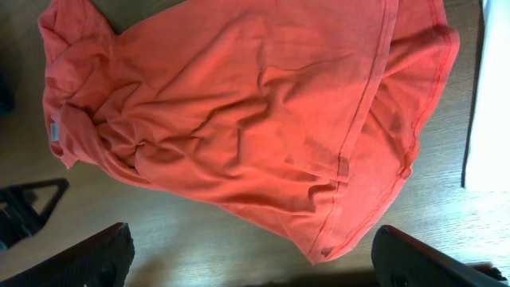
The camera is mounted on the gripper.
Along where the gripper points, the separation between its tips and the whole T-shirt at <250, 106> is 29.4 centimeters.
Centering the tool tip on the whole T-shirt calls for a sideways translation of 0.5 centimeters left.
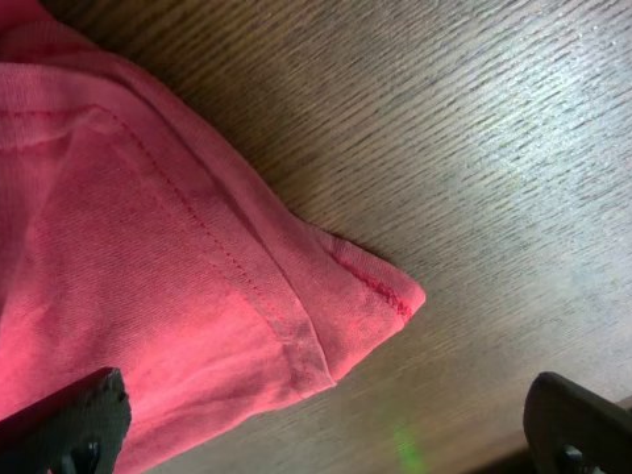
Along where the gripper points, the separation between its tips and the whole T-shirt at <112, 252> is 3.6 centimeters.
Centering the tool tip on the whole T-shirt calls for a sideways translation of 6.1 centimeters left.
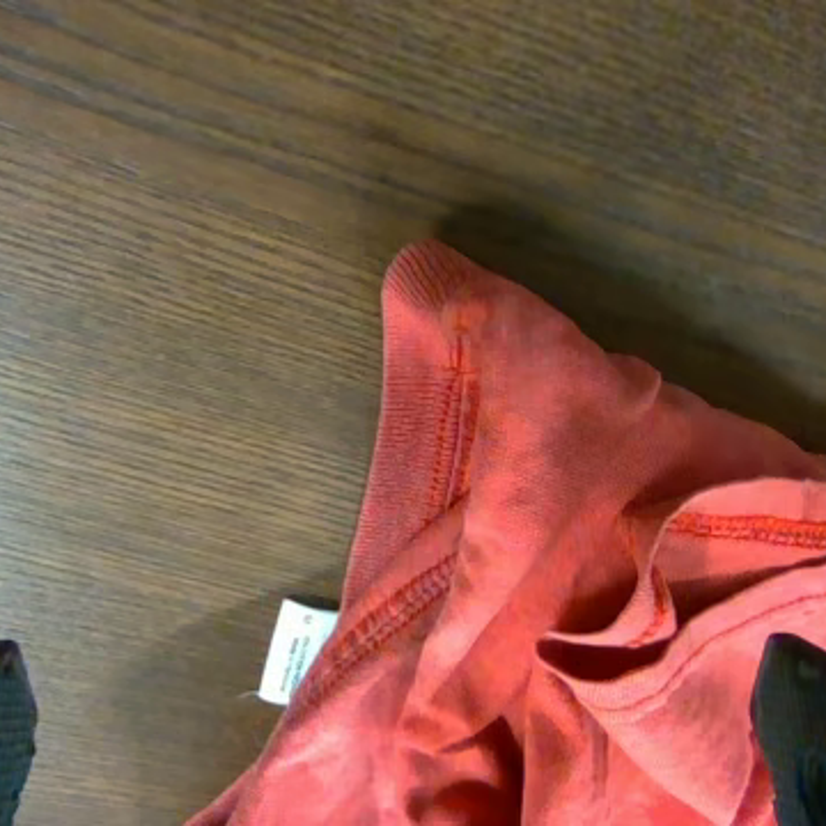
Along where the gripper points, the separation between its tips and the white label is 8.1 centimeters.
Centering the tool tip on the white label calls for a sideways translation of 2.3 centimeters left.
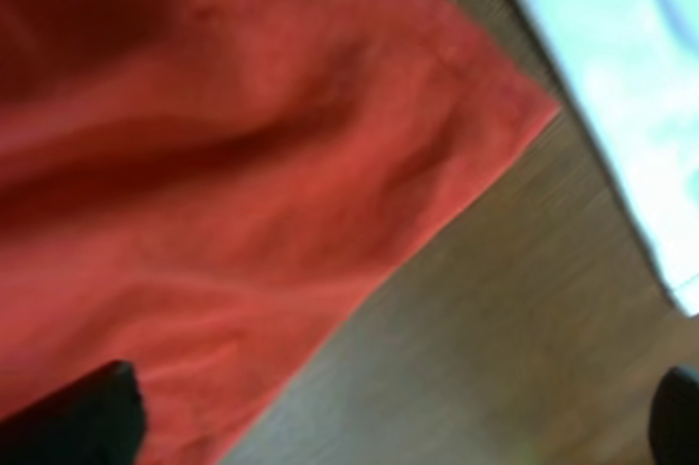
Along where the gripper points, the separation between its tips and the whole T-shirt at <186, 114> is 11.0 centimeters.
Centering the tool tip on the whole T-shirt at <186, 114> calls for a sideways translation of 7.2 centimeters left.
